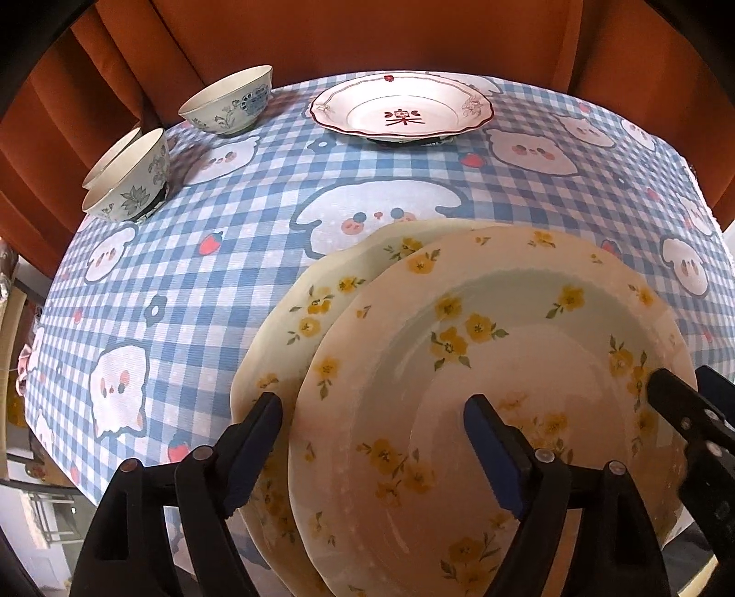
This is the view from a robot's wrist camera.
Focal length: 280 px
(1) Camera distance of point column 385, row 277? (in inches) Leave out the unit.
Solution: 4.7
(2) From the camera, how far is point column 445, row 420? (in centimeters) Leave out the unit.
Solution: 11.4
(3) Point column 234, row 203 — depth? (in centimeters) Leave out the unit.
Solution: 21.1
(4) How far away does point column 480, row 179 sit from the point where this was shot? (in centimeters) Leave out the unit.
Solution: 19.5
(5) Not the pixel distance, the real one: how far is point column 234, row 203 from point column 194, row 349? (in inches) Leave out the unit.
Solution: 5.1
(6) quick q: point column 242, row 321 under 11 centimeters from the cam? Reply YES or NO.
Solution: NO.
